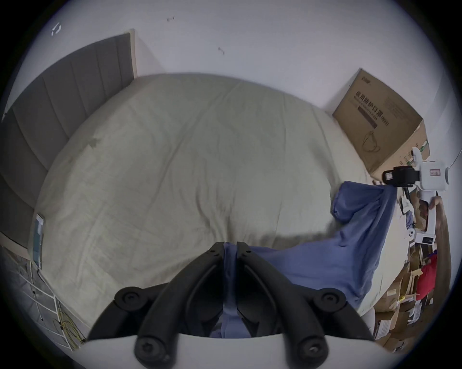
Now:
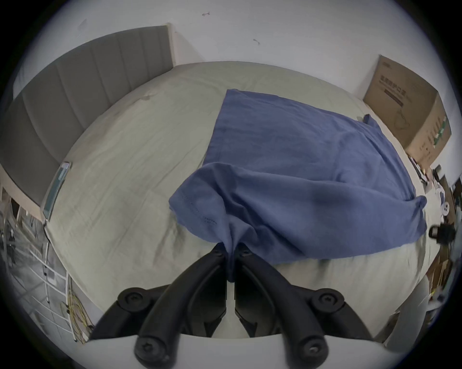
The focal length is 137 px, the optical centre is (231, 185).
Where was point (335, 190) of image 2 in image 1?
hidden
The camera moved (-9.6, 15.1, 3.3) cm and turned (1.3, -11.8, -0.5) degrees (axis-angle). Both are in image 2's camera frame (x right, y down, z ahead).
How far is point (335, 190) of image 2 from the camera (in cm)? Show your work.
Same point in image 1: hidden, so can't triangulate
Depth by eye ≈ 12.9 cm
